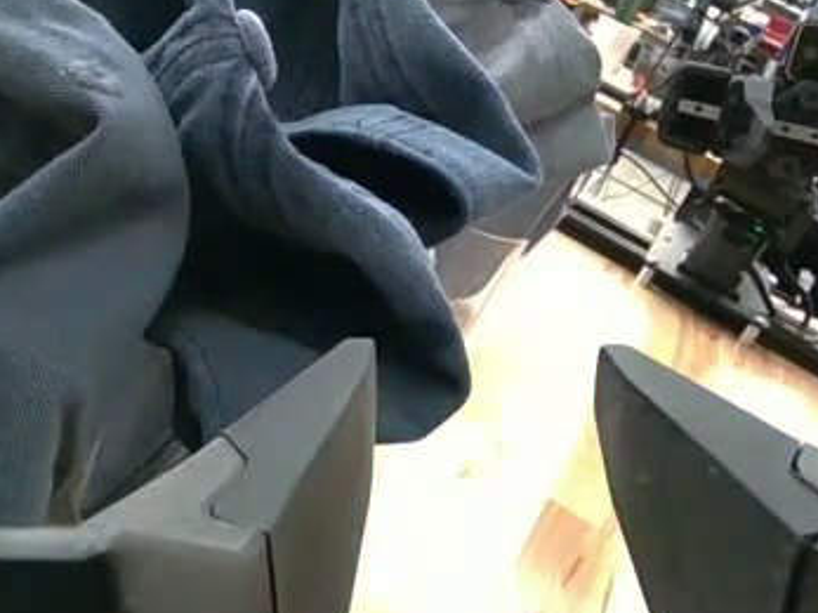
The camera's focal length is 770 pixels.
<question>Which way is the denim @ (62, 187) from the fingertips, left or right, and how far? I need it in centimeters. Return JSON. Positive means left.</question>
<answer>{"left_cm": 7.0}</answer>
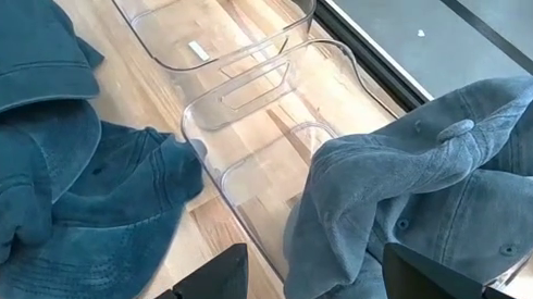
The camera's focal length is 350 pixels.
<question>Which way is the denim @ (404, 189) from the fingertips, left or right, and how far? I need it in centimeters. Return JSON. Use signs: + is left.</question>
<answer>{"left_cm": -4.2}</answer>
